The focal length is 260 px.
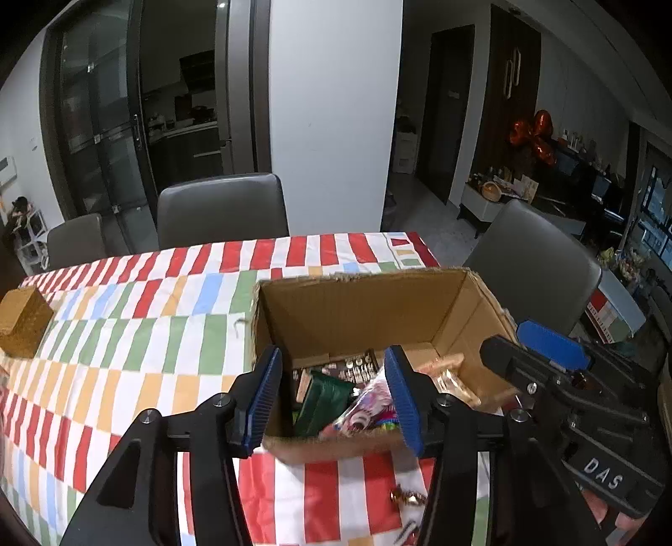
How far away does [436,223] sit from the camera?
2.190m

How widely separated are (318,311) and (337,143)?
110.0 centimetres

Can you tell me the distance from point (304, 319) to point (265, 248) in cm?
30.7

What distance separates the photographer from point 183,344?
13.63 inches

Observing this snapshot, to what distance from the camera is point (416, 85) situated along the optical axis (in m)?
2.474

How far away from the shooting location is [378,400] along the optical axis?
242 mm

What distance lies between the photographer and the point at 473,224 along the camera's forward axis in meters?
2.199

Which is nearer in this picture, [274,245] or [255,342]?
[255,342]

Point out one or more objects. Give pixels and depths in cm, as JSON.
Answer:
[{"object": "striped tablecloth", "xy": [139, 336], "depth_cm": 34.5}, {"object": "cardboard box", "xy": [357, 310], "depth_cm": 27.6}]

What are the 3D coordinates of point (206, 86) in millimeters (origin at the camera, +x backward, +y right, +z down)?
(-2262, -1604, -2533)

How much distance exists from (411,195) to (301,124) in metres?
1.942

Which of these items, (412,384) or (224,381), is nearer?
(412,384)

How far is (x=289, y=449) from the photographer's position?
14.3 centimetres

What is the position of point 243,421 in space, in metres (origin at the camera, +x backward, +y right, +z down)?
(-0.069, -0.028, 0.042)

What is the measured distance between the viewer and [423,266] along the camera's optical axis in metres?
0.511

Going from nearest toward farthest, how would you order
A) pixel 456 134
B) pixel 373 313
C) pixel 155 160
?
1. pixel 373 313
2. pixel 456 134
3. pixel 155 160

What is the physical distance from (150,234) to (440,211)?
8.477 ft

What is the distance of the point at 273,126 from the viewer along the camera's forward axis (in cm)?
100.7
